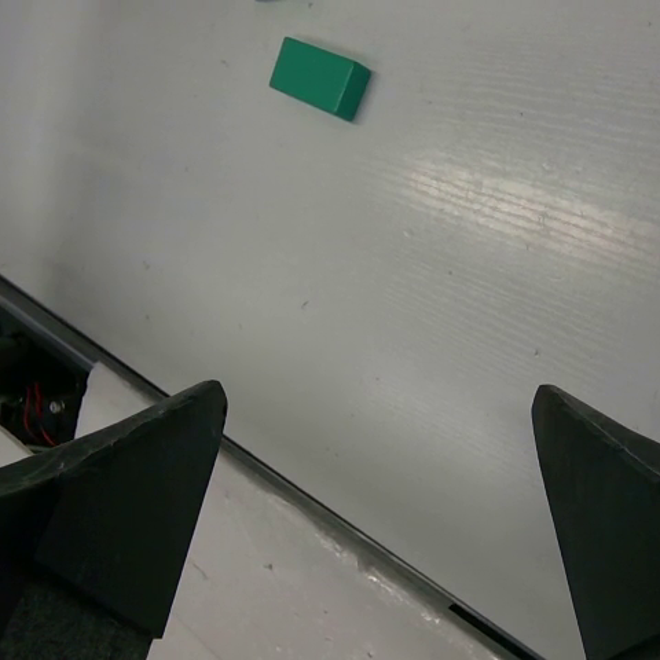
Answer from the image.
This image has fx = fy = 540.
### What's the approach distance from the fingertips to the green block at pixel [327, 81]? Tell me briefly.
Around 21.2 cm forward.

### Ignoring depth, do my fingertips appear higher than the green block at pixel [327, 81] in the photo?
No.

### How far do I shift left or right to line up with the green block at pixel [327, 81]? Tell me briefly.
About 3.4 cm left, I think.

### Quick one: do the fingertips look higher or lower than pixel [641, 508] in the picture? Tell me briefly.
The fingertips are higher in the picture.

